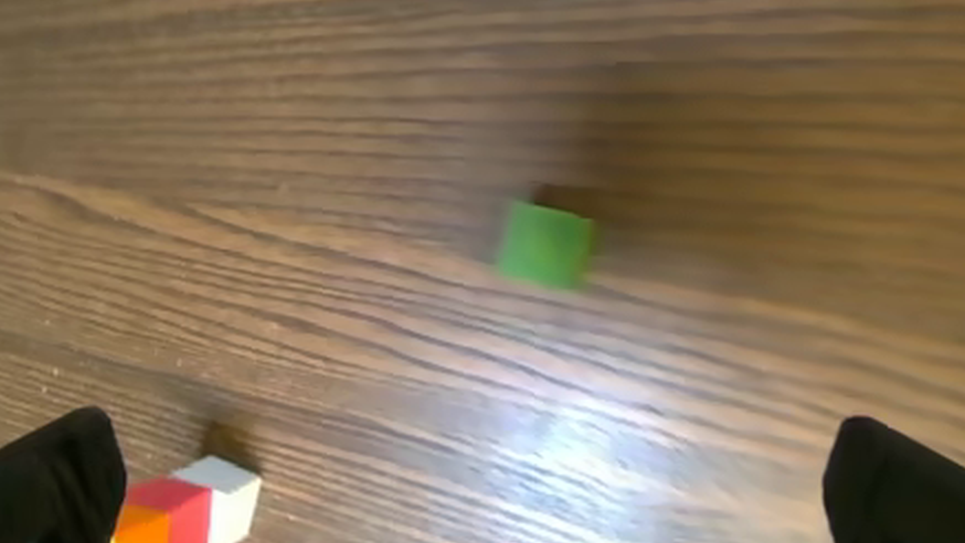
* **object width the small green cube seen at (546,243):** 0.03 m
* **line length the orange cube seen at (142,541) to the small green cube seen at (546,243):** 0.16 m
